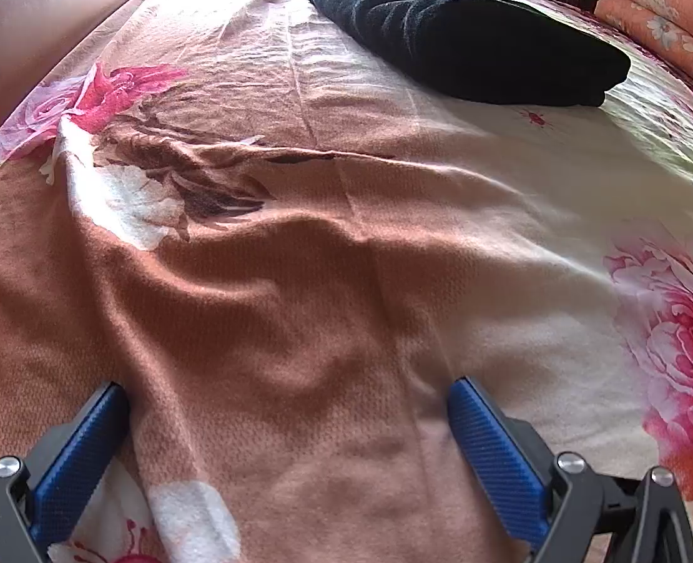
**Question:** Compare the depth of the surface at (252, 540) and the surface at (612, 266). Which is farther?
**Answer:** That's the surface at (612, 266).

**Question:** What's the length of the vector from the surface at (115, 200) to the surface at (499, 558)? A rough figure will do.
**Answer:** roughly 219 mm

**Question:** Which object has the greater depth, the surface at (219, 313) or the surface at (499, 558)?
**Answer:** The surface at (219, 313) sits farther back.

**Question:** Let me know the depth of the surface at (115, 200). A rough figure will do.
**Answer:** It's roughly 163 mm from the lens.

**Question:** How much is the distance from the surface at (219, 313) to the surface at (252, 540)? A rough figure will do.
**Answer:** My estimate is 77 mm.

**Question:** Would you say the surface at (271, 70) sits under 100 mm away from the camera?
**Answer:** No

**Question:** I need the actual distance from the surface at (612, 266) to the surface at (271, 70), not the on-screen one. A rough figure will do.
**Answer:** They're about 281 mm apart.

